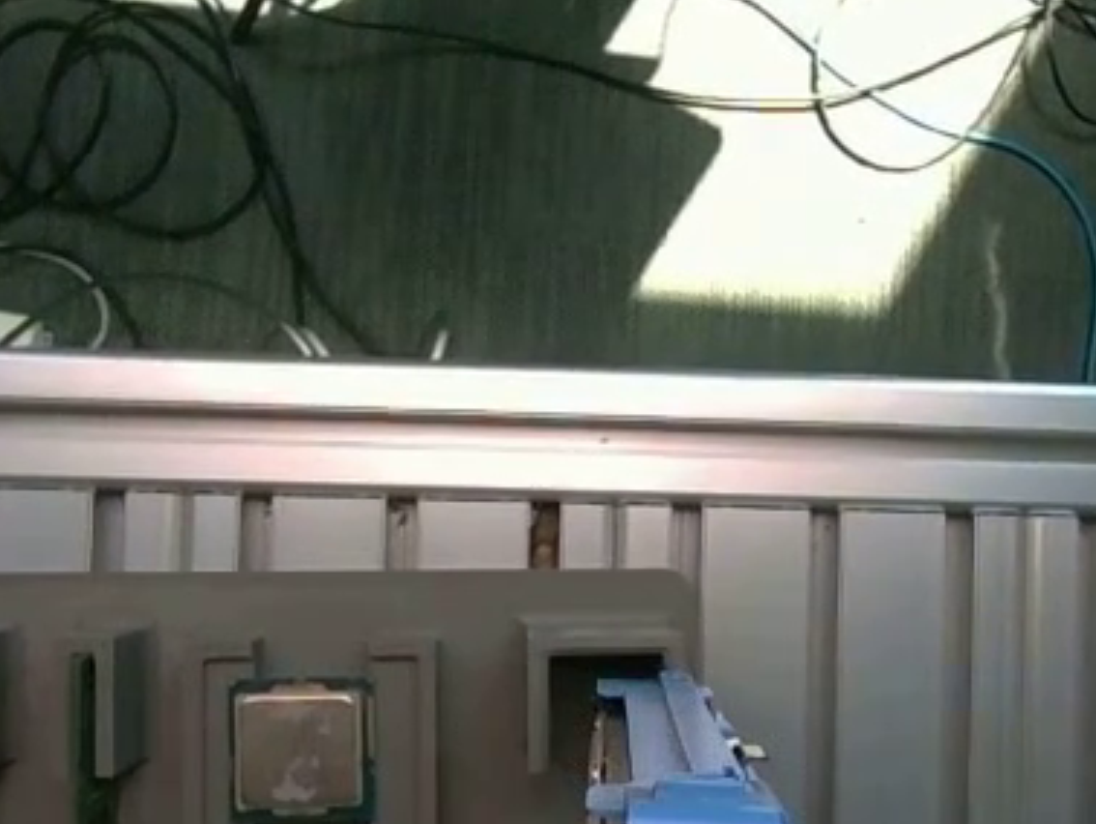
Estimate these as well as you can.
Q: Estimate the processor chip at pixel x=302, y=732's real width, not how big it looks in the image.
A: For the processor chip at pixel x=302, y=732, the width is 0.03 m.
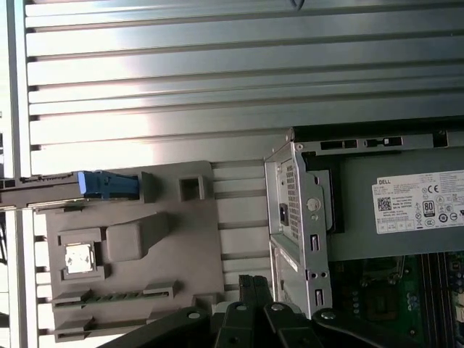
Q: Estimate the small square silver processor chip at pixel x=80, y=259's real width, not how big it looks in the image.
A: For the small square silver processor chip at pixel x=80, y=259, the width is 0.03 m.
